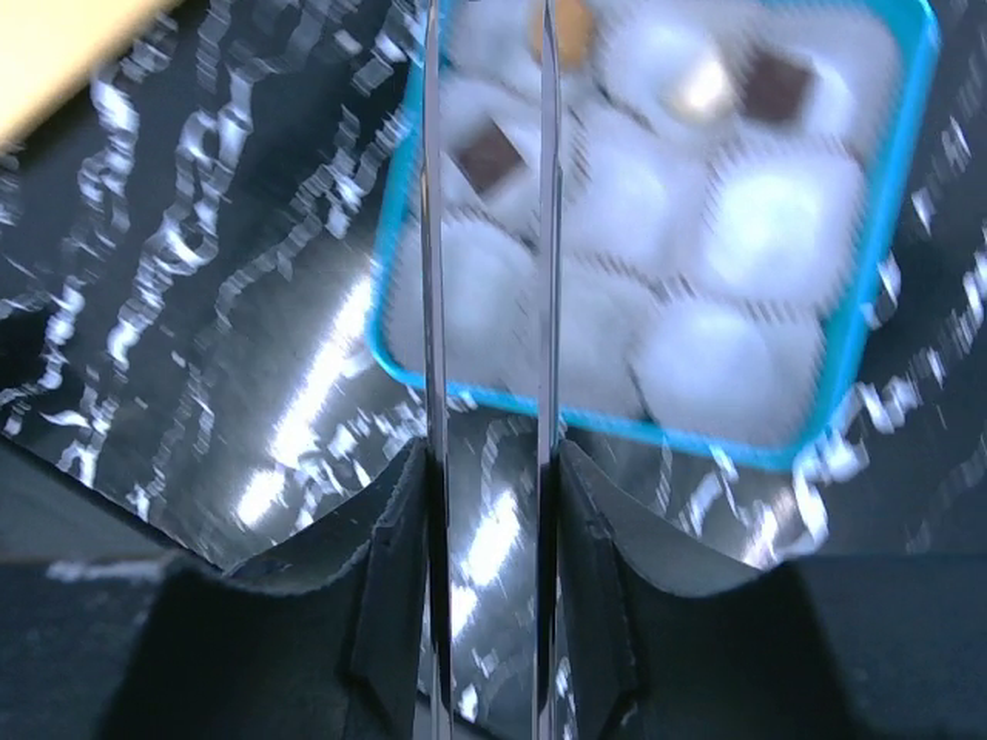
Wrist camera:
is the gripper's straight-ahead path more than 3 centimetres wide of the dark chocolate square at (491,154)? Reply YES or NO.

NO

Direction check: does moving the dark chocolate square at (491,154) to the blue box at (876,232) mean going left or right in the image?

Right

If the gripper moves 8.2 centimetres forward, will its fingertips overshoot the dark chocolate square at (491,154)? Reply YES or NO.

NO

